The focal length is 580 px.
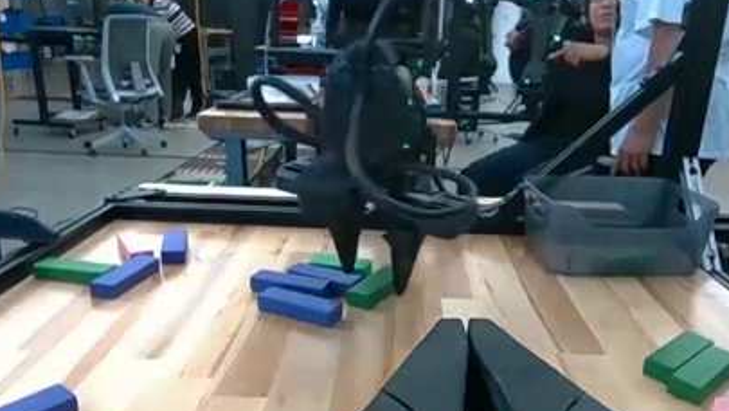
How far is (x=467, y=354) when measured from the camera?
8.6 cm

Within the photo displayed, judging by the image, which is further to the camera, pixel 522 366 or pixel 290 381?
pixel 290 381

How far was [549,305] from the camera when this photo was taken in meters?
0.56

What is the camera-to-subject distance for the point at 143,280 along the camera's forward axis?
59.8cm

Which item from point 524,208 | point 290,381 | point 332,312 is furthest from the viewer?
point 524,208

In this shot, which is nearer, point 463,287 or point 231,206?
point 463,287

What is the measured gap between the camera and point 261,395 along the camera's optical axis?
1.343ft

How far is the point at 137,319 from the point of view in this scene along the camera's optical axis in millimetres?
516

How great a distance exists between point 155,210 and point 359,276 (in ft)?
1.11

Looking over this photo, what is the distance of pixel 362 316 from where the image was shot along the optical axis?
20.82 inches

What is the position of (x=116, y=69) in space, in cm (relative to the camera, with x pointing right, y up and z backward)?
(-198.4, 108.2, -495.8)

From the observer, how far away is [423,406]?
0.223 ft

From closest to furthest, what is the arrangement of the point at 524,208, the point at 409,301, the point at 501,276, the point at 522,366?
1. the point at 522,366
2. the point at 409,301
3. the point at 501,276
4. the point at 524,208

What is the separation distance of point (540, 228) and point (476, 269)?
0.10 metres

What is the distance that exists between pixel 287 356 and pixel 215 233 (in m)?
0.32

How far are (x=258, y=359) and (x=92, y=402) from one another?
0.382ft

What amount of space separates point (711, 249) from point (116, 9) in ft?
16.40

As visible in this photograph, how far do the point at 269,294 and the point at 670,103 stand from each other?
1.785 feet

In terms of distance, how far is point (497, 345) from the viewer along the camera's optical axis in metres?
0.09

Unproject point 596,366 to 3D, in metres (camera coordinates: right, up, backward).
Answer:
(0.186, -0.129, -0.446)

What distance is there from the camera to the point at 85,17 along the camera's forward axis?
16.291 ft

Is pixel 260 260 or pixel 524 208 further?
pixel 524 208

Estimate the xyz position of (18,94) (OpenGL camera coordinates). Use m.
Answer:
(-3.029, 0.961, -5.474)
